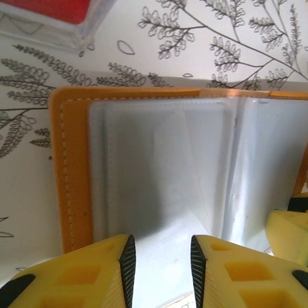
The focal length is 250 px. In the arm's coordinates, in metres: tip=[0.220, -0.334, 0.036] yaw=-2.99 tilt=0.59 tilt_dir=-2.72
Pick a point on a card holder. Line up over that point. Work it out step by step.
Card holder: at (156, 160)
Spot straight below the gripper: (147, 229)
Offset right in the image ≈ 0.006 m
Offset up in the image ≈ 0.030 m
Image right, in the arm's axes = (cos(yaw), sin(yaw)) = (cos(-2.99), sin(-2.99)) = (-0.989, -0.151)
Image up, in the arm's axes = (-sin(yaw), cos(yaw)) = (0.151, -0.989)
Move = offset right · image right + offset up · image up = 0.006 · (-0.989, -0.151) + 0.030 · (0.151, -0.989) = (-0.001, -0.031) m
Goal = tip + move = (0.220, -0.334) + (-0.001, -0.031) = (0.219, -0.365) m
Length of the move = √((-0.001)² + (-0.031)²) = 0.031 m
Lined up before moving (within 0.02 m)? 0.031 ≥ 0.02, so no
